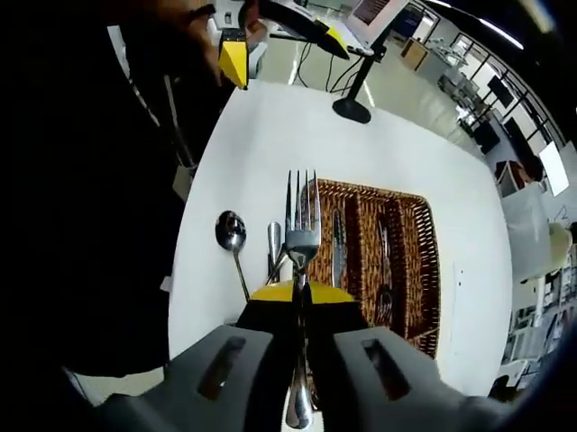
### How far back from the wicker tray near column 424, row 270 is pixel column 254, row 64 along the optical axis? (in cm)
29

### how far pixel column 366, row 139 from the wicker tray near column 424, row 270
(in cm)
32

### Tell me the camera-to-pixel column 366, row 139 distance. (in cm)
41

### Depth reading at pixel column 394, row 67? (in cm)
281

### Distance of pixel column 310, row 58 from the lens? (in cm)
211

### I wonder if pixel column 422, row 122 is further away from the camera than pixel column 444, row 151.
Yes

